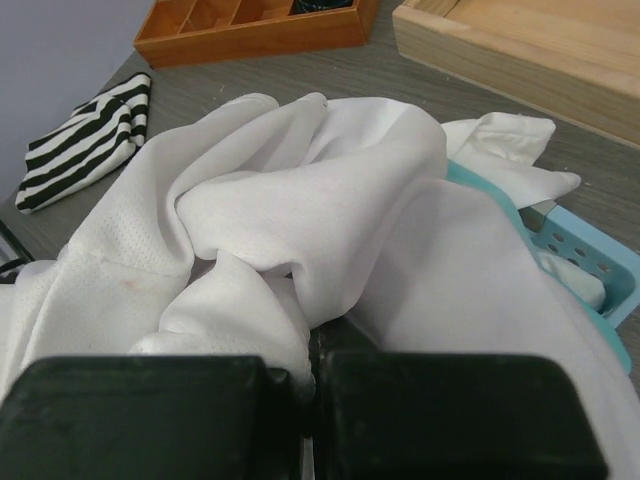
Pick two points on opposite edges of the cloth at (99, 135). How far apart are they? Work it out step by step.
Actual size ~ 22.4 cm
Edge pixels: (19, 186), (147, 106)
Size in the image = sqrt((147 - 19)**2 + (186 - 106)**2) = 151 px
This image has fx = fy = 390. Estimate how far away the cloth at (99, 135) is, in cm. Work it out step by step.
Depth = focal length * actual size / size in the image = 390 * 22.4 / 151 = 57.9 cm
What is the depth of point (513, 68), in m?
0.342
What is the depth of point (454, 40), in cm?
36.7
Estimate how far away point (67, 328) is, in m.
0.111
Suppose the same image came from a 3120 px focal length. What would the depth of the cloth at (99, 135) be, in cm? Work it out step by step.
Depth = focal length * actual size / size in the image = 3120 * 22.4 / 151 = 462.8 cm
